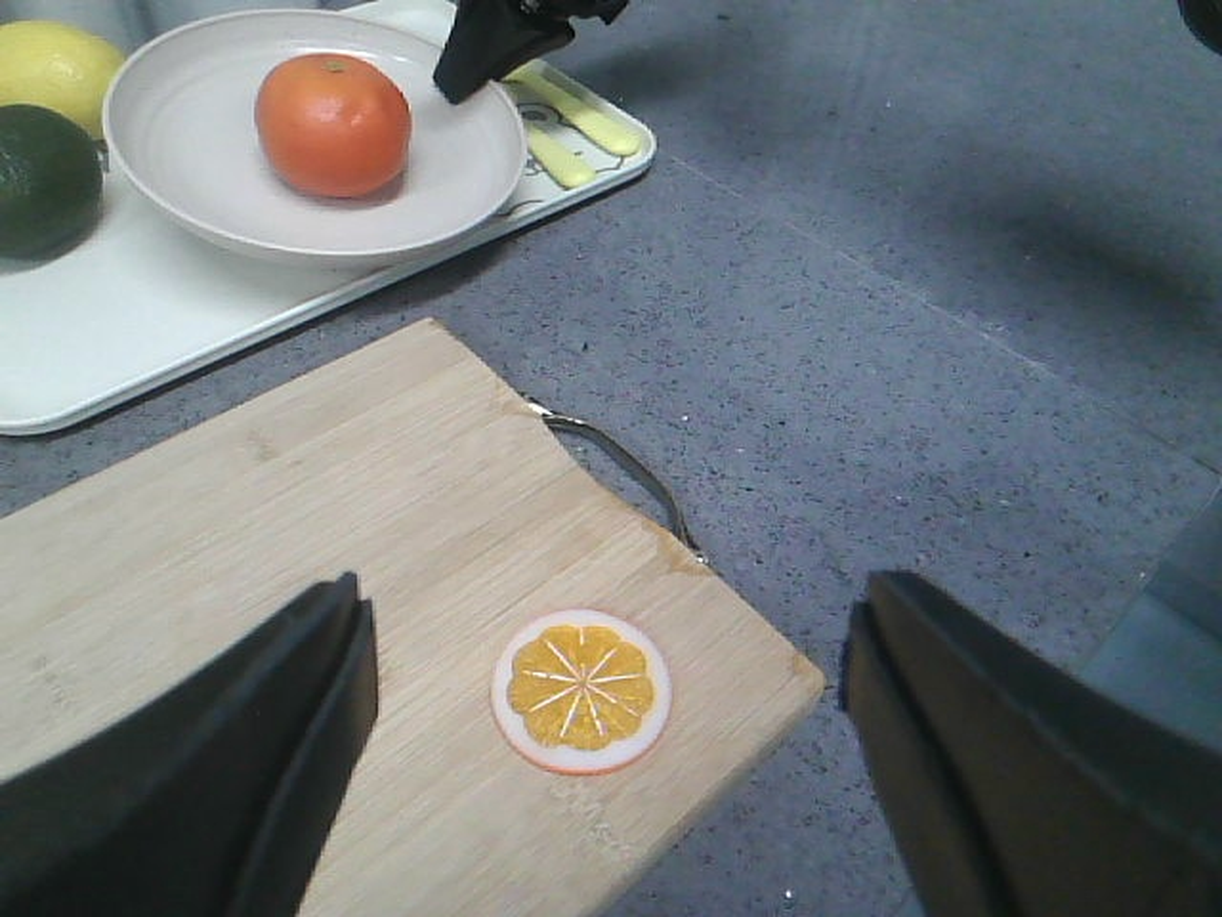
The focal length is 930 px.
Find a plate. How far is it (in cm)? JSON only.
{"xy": [180, 100], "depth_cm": 50.6}
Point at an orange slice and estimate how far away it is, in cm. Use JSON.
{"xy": [579, 679], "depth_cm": 30.9}
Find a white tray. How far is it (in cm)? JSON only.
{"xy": [146, 304], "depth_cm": 45.0}
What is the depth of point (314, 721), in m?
0.097
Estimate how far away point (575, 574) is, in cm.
34.1
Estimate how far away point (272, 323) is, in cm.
42.8
